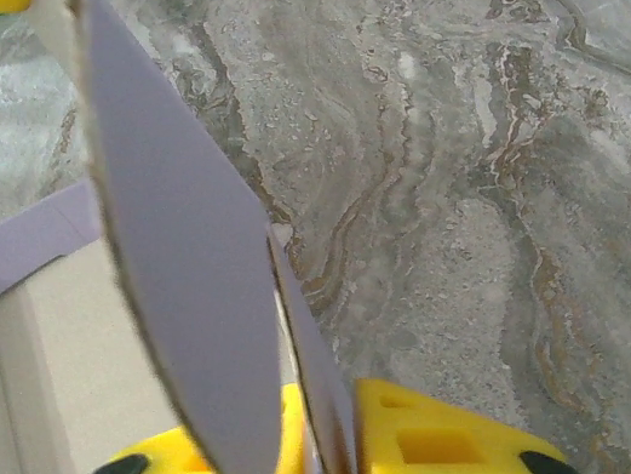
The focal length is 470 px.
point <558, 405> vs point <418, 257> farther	Point <418, 257>
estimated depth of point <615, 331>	9 inches
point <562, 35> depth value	14 inches
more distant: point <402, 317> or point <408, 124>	Point <408, 124>
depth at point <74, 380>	10 inches
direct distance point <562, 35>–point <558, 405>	11 inches
